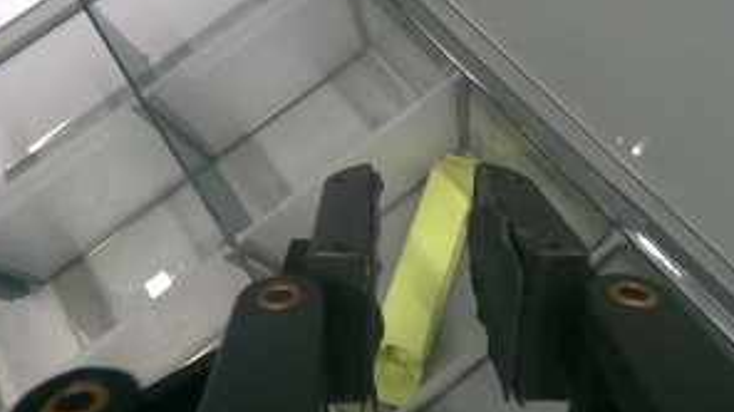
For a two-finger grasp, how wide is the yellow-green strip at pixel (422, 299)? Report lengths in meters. 0.014 m
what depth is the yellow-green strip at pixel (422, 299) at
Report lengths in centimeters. 13.3 cm or so.
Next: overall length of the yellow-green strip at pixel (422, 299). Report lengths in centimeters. It's about 6.5 cm long.
